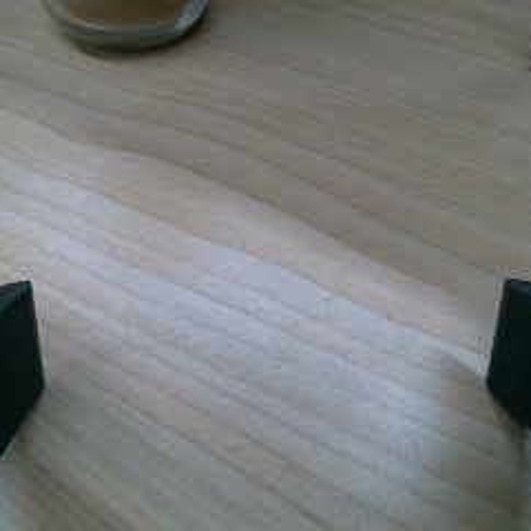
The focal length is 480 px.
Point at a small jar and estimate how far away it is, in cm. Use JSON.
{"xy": [129, 25], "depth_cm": 14.9}
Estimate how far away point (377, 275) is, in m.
0.106
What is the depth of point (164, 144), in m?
0.130
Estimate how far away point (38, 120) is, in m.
0.134
